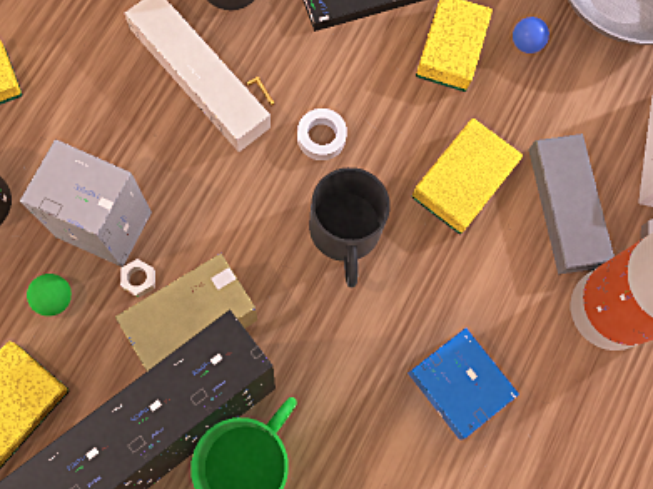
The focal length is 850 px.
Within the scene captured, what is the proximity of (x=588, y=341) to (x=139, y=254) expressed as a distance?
478 millimetres

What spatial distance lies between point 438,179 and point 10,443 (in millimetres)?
499

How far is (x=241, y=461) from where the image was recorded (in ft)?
2.761

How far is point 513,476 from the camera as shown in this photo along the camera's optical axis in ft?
2.805

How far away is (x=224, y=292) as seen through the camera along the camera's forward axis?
2.664ft

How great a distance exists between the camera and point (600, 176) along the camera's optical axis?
3.086 feet

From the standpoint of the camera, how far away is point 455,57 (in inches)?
36.67

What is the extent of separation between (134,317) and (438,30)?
0.451 metres

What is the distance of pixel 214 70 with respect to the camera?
91.0 centimetres

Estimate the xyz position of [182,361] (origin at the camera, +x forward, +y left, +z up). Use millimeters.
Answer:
(660, 111, -90)

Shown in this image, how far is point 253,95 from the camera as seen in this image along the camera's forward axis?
906 millimetres

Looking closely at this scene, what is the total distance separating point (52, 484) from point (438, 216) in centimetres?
47.6

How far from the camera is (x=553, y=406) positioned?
874 mm

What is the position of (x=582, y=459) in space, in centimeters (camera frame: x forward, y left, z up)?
(86.2, -25.7, -21.7)
